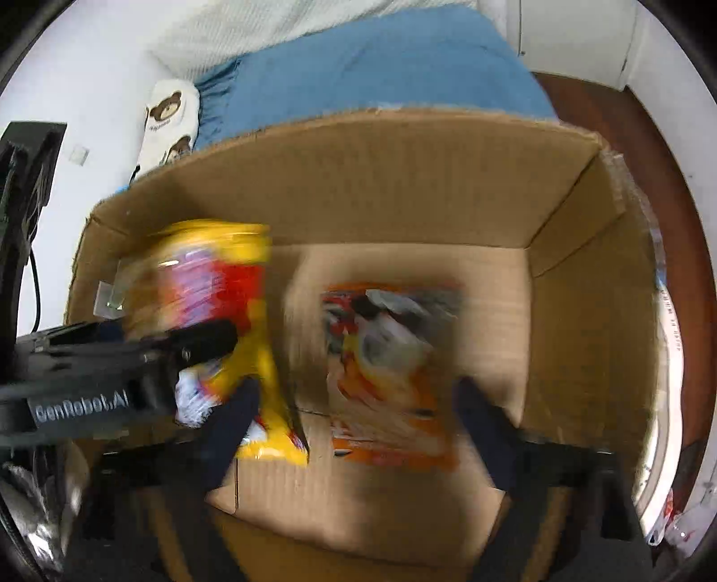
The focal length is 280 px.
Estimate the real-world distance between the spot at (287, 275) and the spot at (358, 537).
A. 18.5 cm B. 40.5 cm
A
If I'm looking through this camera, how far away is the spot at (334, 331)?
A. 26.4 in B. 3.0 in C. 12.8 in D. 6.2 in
D
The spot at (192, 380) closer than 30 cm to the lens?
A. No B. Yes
B
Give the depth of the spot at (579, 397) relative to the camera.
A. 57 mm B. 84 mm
B
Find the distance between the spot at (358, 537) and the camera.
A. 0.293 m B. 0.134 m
B
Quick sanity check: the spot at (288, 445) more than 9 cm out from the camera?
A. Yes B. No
A
